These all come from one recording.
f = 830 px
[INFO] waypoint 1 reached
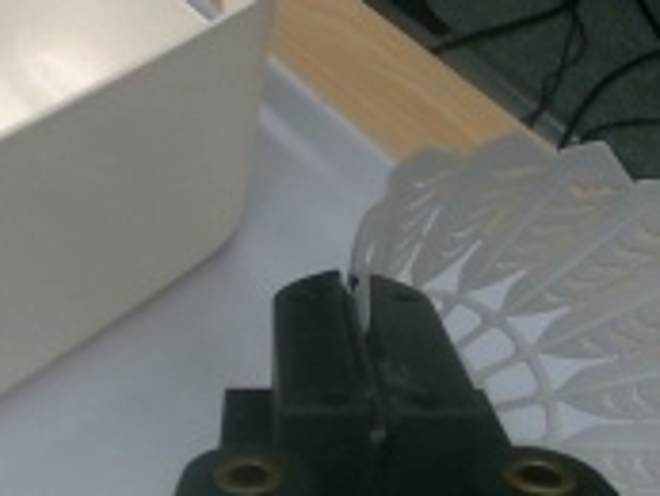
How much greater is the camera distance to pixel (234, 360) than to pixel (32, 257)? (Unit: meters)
0.090
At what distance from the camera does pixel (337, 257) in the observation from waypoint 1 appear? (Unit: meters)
0.390
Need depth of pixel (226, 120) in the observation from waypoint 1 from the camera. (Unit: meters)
0.294
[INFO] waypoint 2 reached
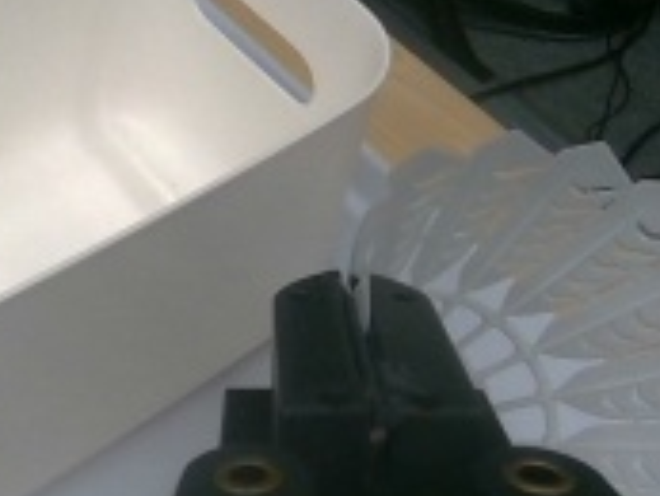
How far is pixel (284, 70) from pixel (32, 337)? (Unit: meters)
0.237
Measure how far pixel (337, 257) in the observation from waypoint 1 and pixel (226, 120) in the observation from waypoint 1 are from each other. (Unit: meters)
0.116
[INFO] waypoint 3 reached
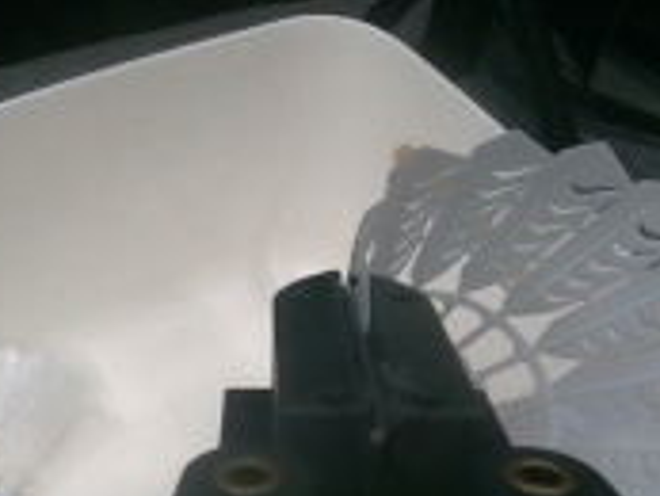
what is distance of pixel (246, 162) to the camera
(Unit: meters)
0.380
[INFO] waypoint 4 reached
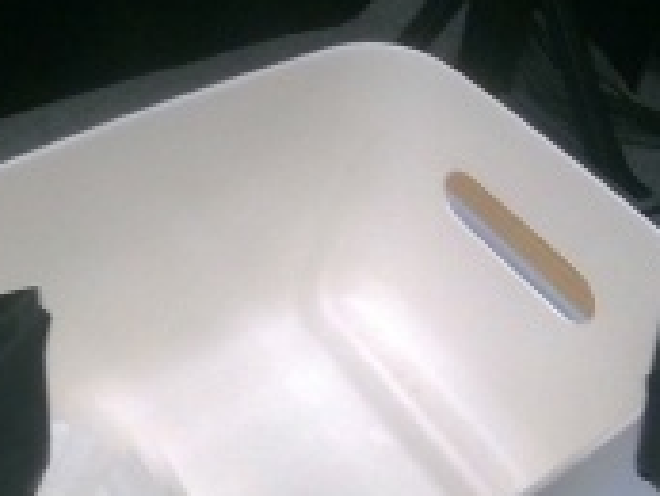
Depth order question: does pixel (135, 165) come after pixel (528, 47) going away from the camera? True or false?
false
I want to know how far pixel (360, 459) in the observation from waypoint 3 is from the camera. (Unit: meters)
0.082
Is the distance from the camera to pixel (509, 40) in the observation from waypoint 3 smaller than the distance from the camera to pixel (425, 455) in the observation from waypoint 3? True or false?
false
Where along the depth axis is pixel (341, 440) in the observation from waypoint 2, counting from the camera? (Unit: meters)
0.081
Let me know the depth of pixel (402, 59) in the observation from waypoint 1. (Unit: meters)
0.512
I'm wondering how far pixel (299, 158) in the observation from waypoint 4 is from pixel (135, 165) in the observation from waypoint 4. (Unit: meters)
0.078
